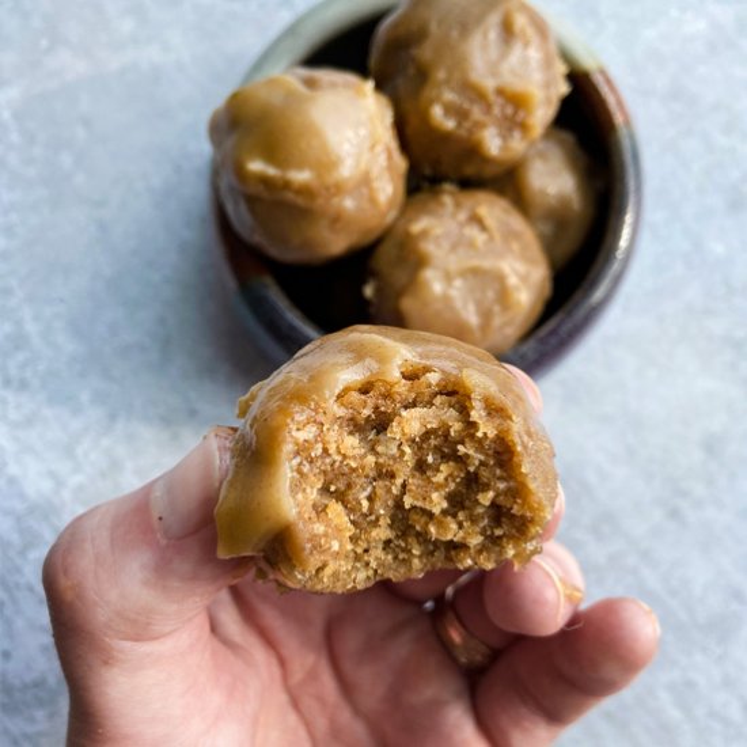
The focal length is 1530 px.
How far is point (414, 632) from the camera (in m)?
0.253
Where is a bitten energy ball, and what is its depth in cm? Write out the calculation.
Pixel: (385, 465)
Edge pixels: (224, 484), (550, 446)
Apparent size = sqrt((550 - 224)^2 + (484 - 446)^2) = 328 px
Actual size: about 4.1 cm
Depth = focal length * actual size / apparent size = 1530 * 4.1 / 328 = 19.1 cm
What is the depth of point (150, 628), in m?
0.210
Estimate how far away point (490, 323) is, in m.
0.241
